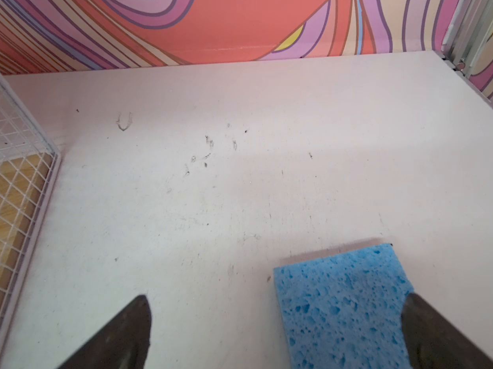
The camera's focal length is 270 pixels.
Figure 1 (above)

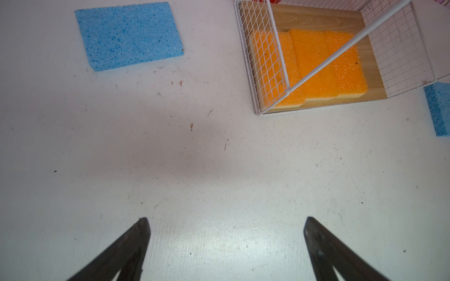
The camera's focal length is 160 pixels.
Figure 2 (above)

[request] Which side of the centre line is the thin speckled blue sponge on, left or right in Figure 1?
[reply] right
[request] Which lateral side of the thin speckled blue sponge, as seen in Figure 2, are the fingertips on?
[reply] right
